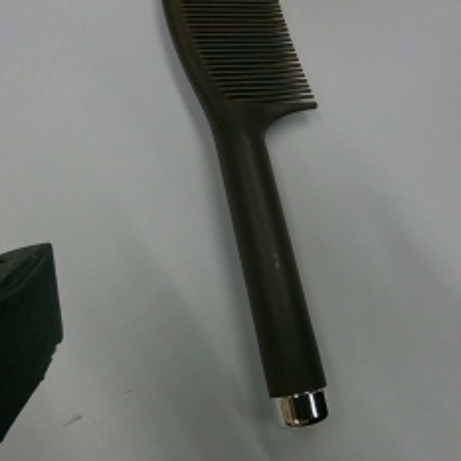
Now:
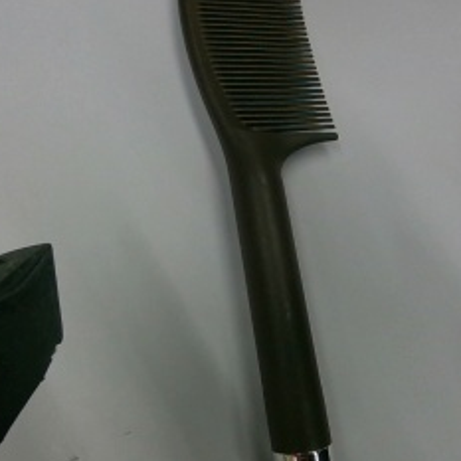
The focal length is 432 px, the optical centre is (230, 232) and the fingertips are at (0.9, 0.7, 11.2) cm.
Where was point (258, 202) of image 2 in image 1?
[243, 164]
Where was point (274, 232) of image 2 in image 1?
[259, 191]
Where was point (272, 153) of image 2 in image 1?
[254, 120]
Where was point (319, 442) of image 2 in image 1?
[314, 383]
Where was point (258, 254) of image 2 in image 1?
[245, 212]
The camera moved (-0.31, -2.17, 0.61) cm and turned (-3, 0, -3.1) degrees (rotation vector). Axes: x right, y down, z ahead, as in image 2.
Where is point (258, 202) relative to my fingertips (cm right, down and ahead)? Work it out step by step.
In image 1: (243, 164)
Lens distortion: small
With the camera's turn undone = (243, 164) rotated by (3, 0, 3.1) degrees = (247, 141)
Shift in y = 141 - 202 = -61 px
Pixels from centre = 141 - 232 = -91 px
Depth = (focal length * move down - pixels from centre * move ahead) / shift = (432 * (-2.17) - (-91) * 0.61) / (-61) = (-937.44 - (-55.51)) / (-61) = -881.93 / (-61) = 14.5 cm
Right of the camera = (x - centre x) * depth / focal length = (258 - 230) * 14.5 / 432 = 0.9 cm
Down from the camera = (y - centre y) * depth / focal length = (202 - 232) * 14.5 / 432 = -1.0 cm
Offset = (right, down, depth) - fingertips = (0.9, -1.0, 14.5) - (0.9, 0.7, 11.2) = (0.0, -1.7, 3.3) cm
Would the fingertips close on that exact spot? no
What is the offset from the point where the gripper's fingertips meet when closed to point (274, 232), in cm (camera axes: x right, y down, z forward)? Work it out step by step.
In image 1: (259, 191)
Lens distortion: small
With the camera's turn undone = (259, 191) rotated by (3, 0, 3.1) degrees = (262, 170)
Shift in y = 170 - 232 = -62 px
Pixels from centre = 170 - 232 = -62 px
Depth = (focal length * move down - pixels from centre * move ahead) / shift = (432 * (-2.17) - (-62) * 0.61) / (-62) = (-937.44 - (-37.82)) / (-62) = -899.62 / (-62) = 14.5 cm
Right of the camera = (x - centre x) * depth / focal length = (274 - 230) * 14.5 / 432 = 1.5 cm
Down from the camera = (y - centre y) * depth / focal length = (232 - 232) * 14.5 / 432 = 0.0 cm
Offset = (right, down, depth) - fingertips = (1.5, 0.0, 14.5) - (0.9, 0.7, 11.2) = (0.6, -0.7, 3.3) cm
Would the fingertips close on that exact spot? no
